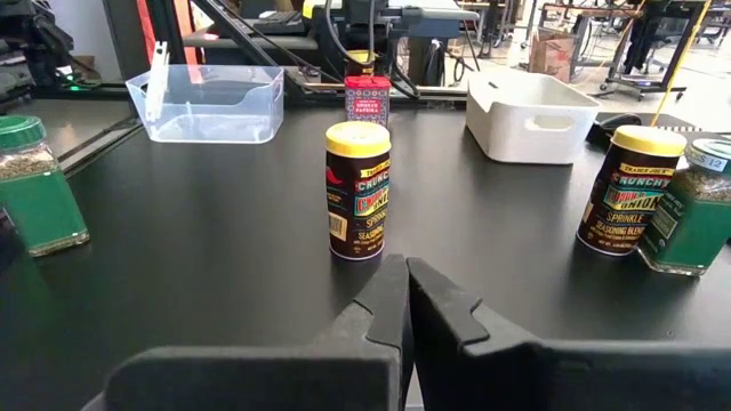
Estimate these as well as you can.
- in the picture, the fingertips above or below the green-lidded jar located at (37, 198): Below.
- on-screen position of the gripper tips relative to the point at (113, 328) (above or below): Above.
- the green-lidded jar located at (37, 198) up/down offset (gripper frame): Down 4 cm.
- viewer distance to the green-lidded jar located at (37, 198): 30 cm.
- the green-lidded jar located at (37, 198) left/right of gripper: Left.
